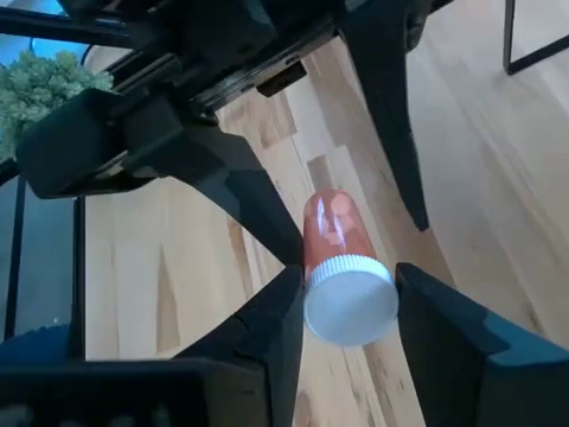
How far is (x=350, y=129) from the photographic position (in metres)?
0.377

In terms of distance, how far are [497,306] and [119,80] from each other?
547 millimetres

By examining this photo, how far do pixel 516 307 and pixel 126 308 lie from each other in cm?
38.7

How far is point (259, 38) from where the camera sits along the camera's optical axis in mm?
124

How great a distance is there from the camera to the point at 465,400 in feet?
0.205

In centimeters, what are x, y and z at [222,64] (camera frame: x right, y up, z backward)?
(-2.0, 5.0, -13.0)

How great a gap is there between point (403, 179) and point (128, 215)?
0.423m

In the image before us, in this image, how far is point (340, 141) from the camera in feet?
1.240

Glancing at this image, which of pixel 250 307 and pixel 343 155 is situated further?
pixel 343 155

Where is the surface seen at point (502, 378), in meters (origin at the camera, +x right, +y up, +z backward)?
(0.031, -0.024, -0.052)

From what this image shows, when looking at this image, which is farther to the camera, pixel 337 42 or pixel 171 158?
pixel 337 42

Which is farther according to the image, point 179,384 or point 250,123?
point 250,123

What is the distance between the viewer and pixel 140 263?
0.452 metres

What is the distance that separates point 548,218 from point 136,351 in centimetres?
40.5

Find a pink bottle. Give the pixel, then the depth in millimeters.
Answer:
[333, 237], 116 millimeters

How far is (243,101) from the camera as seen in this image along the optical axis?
1.501 ft

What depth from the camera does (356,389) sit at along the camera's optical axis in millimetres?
298

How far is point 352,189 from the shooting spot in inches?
14.01
